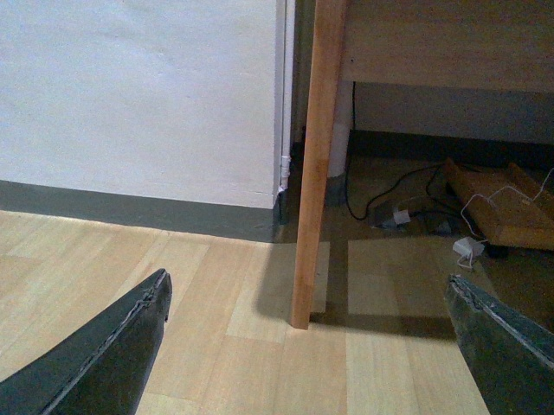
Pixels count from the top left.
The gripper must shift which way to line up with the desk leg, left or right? Right.
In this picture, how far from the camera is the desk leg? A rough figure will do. 50 cm.
